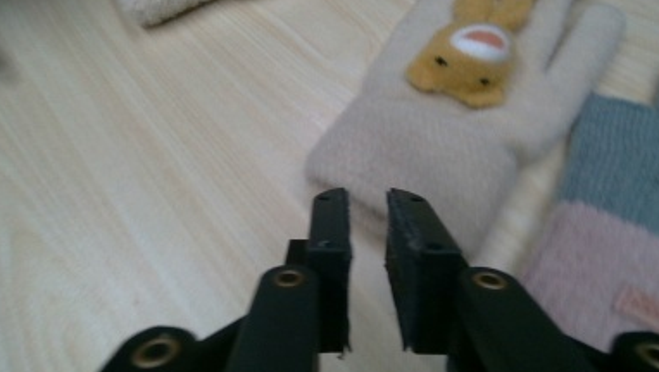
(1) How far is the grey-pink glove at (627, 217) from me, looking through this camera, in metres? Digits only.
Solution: 0.133
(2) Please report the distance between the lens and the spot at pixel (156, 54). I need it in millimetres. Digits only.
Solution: 201
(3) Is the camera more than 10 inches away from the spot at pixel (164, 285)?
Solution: no
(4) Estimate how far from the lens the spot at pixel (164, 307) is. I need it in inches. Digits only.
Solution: 5.5
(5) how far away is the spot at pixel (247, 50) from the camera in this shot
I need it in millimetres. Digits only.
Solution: 199
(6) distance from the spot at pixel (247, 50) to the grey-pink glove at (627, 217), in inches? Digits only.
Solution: 7.2
